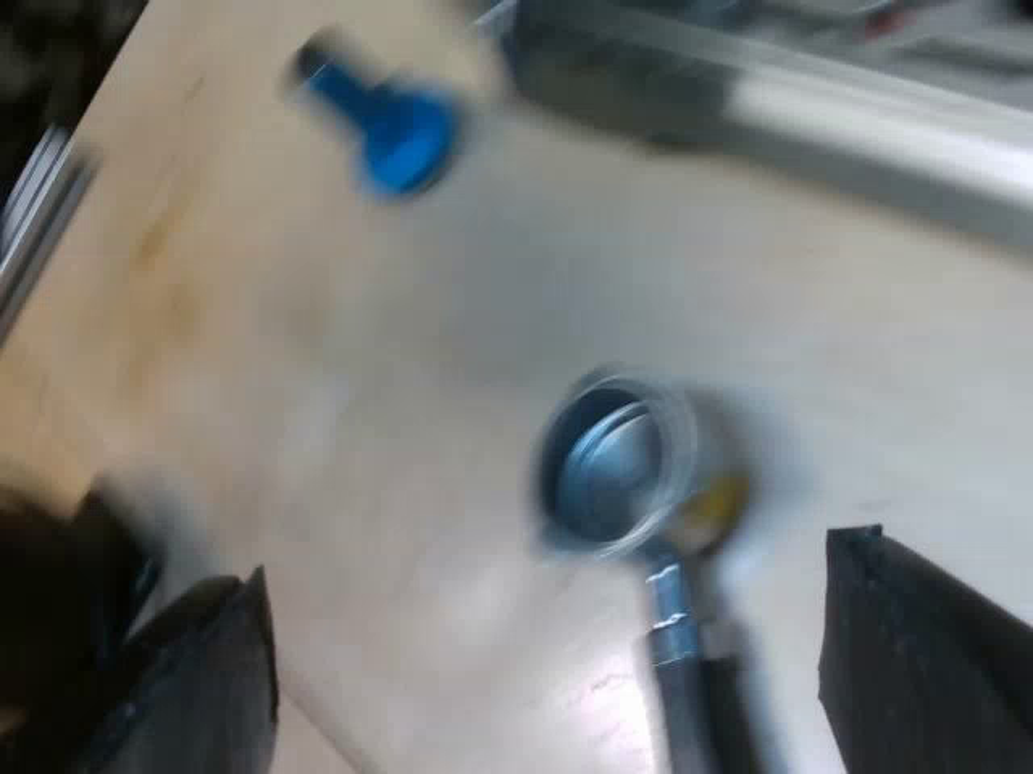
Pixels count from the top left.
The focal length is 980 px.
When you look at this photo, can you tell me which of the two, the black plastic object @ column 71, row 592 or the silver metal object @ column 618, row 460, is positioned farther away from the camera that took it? The black plastic object.
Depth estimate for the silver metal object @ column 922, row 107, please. 0.267 metres.
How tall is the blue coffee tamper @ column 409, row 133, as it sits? 0.068 metres.
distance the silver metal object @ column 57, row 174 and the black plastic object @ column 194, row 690 0.601 metres.
